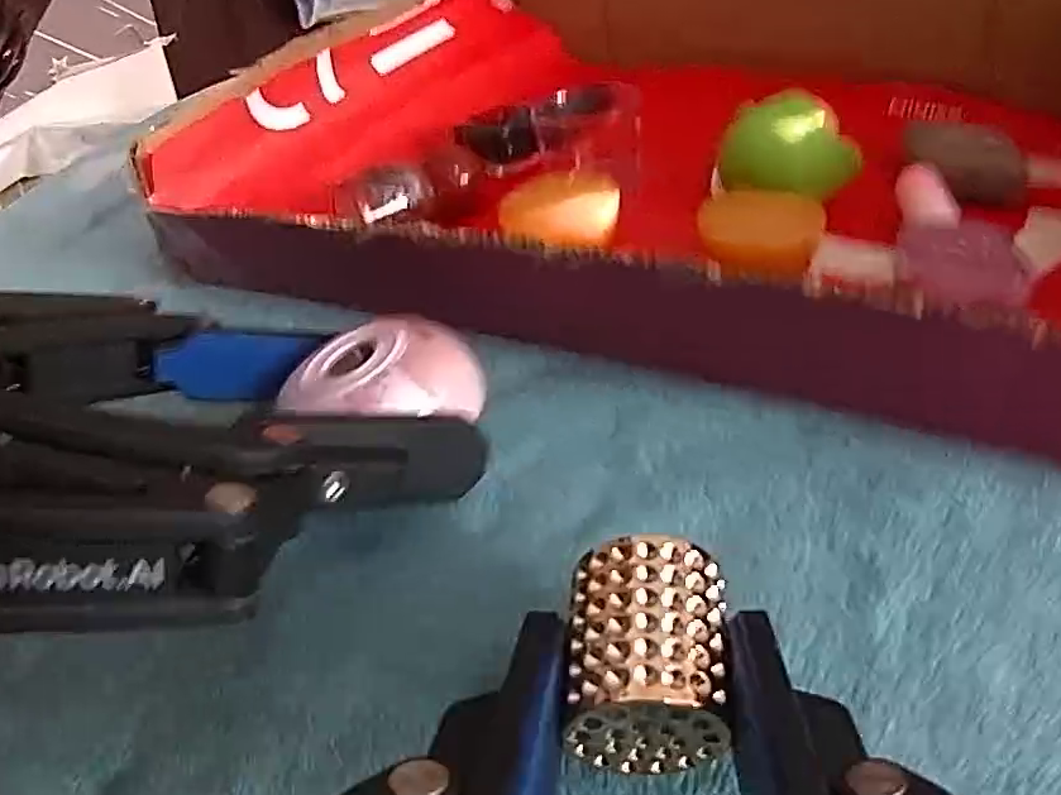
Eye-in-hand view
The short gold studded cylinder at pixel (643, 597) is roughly 0.023 meters across.
